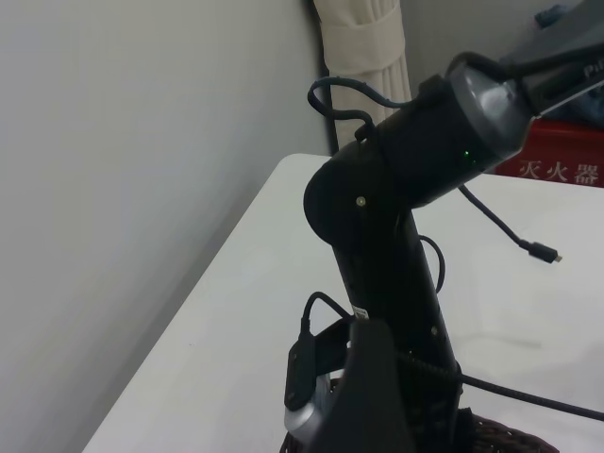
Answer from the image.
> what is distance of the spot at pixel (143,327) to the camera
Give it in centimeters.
78.7 cm.
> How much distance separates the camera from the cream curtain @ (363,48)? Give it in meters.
1.091 m.
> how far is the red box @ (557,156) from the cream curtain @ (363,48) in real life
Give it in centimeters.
47.1 cm.
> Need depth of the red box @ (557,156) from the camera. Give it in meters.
1.216 m.
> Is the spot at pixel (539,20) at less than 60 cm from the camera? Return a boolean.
False
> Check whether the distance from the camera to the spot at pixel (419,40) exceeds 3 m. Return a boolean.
False
